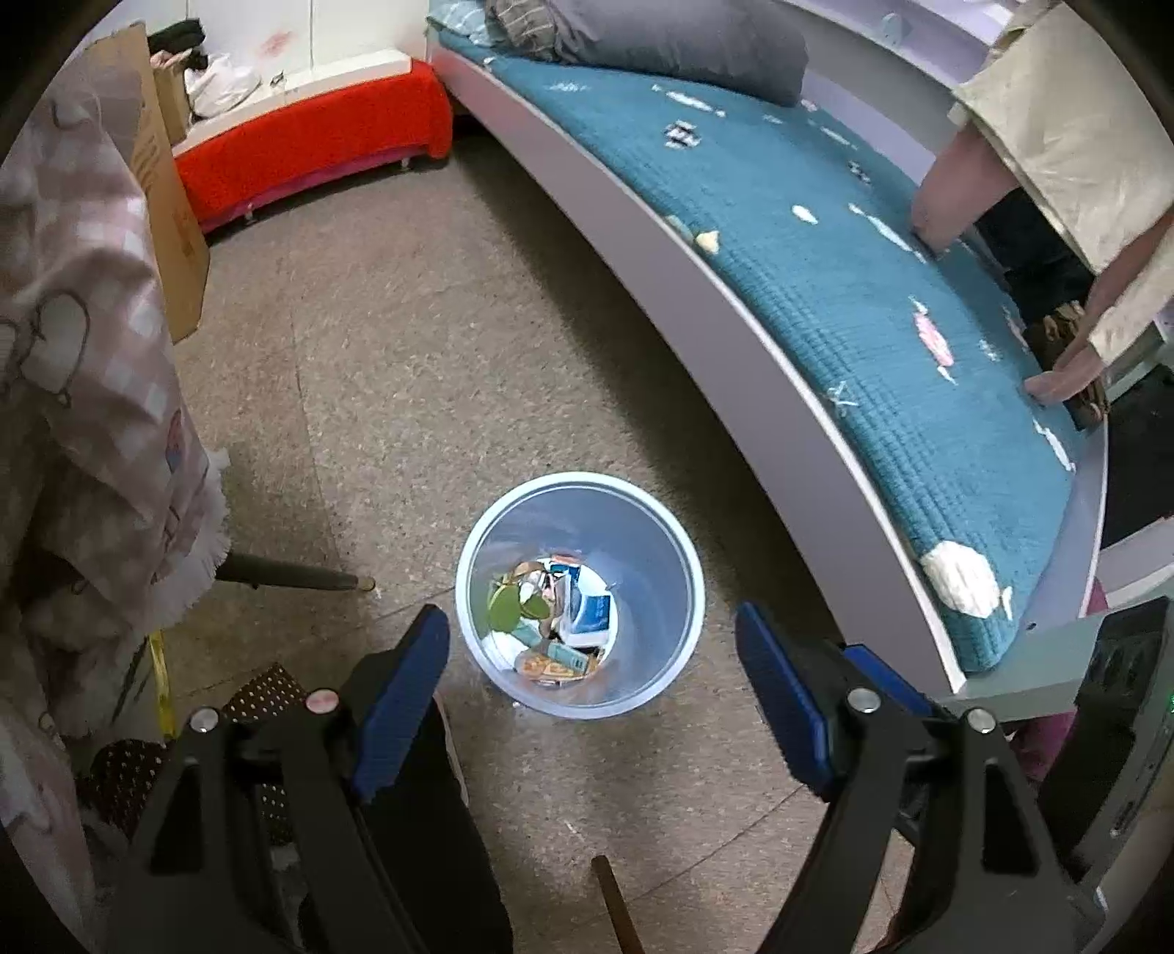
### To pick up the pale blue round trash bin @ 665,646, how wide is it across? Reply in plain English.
It's about 0.247m across.

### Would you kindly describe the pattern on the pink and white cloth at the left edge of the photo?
It has a checked pattern with cartoon-like outlined figures on it.

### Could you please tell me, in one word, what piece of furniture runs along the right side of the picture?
Bed

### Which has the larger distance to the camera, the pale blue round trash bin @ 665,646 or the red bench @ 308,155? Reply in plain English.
The red bench is farther.

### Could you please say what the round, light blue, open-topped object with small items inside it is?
A plastic bin

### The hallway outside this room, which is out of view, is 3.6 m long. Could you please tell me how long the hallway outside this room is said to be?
The hallway is said to be 3.6 m long.

